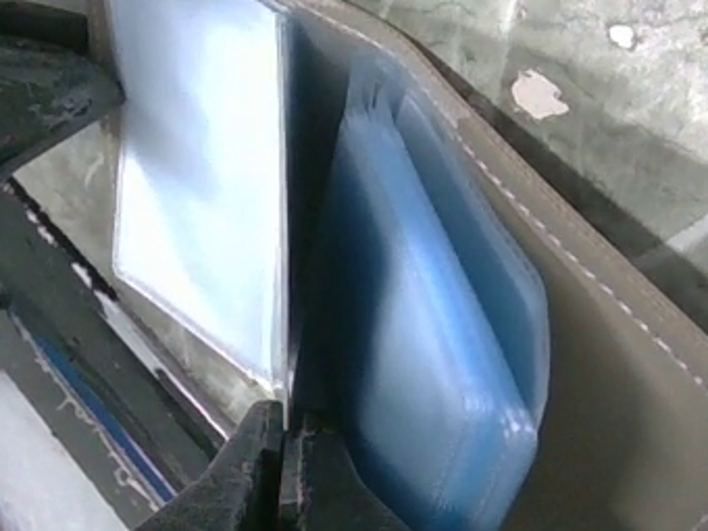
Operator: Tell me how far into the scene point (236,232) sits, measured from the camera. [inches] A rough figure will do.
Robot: 7
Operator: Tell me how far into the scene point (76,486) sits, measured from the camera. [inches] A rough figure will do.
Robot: 15
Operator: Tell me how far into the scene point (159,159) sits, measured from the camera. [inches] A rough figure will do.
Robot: 8
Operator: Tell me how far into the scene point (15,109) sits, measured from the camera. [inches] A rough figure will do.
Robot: 7
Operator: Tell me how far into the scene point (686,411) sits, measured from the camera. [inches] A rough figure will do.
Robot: 4
